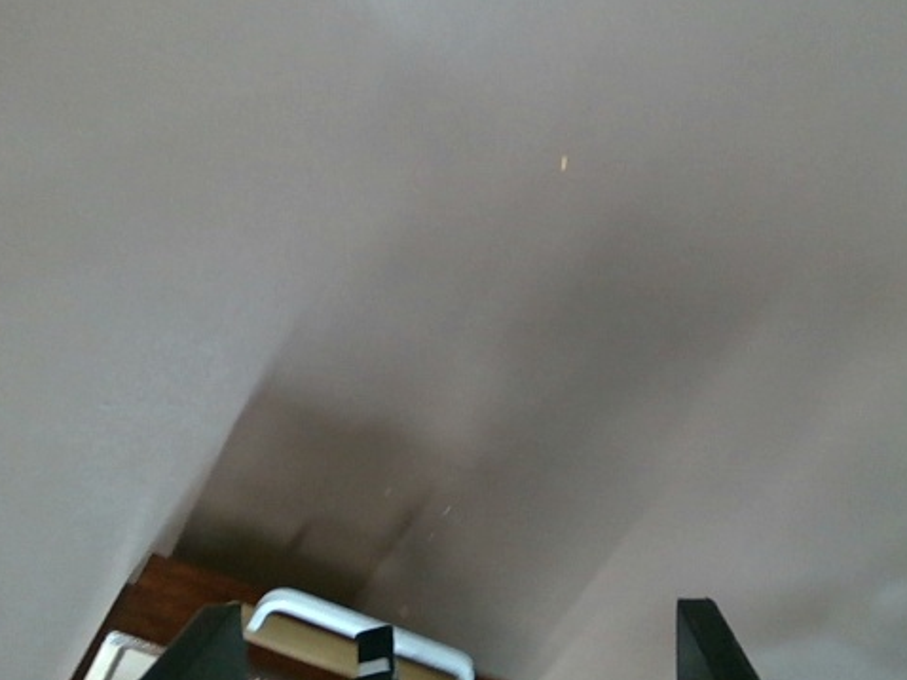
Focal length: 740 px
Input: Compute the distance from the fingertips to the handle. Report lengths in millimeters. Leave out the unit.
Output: 379
